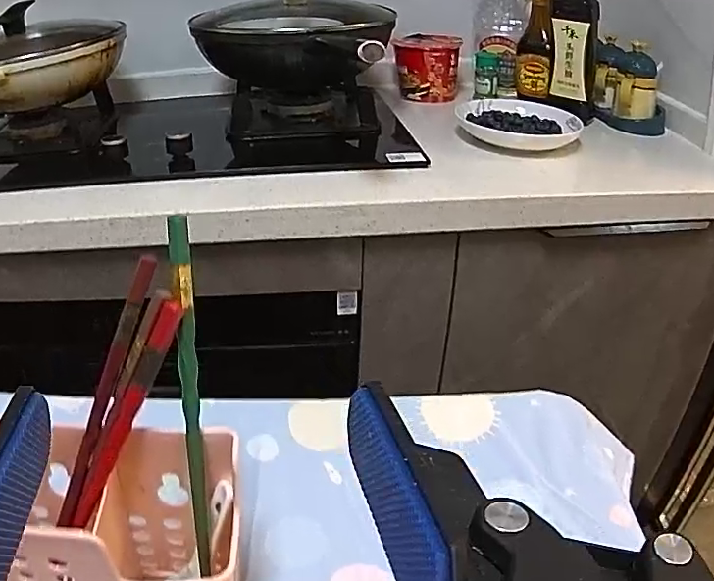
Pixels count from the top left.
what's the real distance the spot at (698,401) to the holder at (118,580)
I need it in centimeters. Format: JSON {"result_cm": 107.7}
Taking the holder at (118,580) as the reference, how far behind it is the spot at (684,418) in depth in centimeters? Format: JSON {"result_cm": 79.0}
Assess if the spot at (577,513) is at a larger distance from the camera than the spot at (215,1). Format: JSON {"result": false}
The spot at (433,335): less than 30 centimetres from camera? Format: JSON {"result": false}
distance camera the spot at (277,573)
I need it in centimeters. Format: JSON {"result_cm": 35.1}
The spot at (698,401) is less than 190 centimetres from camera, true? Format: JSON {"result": true}
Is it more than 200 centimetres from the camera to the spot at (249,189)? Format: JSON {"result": false}
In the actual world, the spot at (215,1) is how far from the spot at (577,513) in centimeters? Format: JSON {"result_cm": 106.0}
